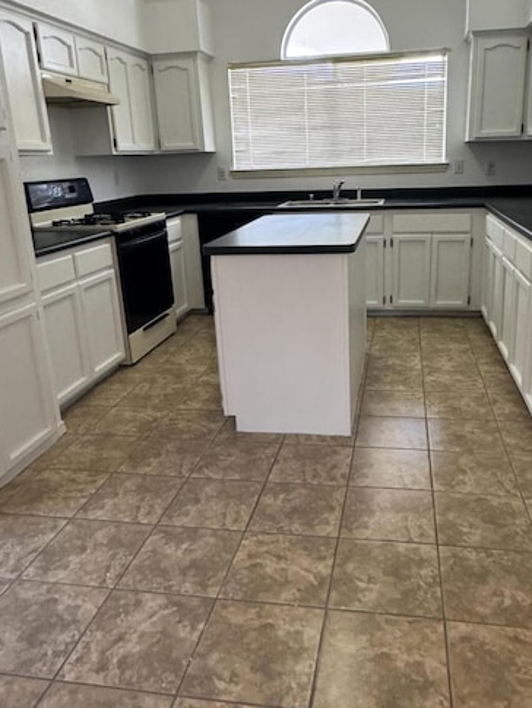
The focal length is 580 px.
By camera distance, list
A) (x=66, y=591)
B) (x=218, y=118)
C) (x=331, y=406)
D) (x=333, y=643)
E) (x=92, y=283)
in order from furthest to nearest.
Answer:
(x=218, y=118)
(x=92, y=283)
(x=331, y=406)
(x=66, y=591)
(x=333, y=643)

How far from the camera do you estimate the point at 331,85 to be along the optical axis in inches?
193

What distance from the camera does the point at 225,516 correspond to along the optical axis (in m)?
2.27

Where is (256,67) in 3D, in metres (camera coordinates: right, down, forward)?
(-0.07, -2.50, 5.00)

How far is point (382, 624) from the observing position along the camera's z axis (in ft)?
5.58

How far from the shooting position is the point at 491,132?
14.4ft

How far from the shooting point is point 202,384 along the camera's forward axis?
11.8 feet

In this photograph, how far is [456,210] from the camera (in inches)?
173

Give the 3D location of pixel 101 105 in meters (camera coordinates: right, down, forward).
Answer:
(-1.17, -1.79, 4.19)

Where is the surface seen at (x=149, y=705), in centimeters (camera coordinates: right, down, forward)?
(-29, 88, 152)

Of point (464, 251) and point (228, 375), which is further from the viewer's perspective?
point (464, 251)

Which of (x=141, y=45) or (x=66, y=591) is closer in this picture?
(x=66, y=591)

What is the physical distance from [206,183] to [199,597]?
4241 mm

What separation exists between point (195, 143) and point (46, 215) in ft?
5.26

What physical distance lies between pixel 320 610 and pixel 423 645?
0.31m

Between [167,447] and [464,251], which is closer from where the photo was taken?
[167,447]

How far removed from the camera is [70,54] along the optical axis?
3700mm

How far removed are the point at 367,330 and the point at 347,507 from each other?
2305mm

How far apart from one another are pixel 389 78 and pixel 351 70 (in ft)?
1.08

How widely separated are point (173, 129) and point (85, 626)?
164 inches

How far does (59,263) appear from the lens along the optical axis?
317cm

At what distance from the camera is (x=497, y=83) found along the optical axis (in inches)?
168

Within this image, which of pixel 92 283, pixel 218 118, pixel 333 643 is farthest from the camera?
pixel 218 118
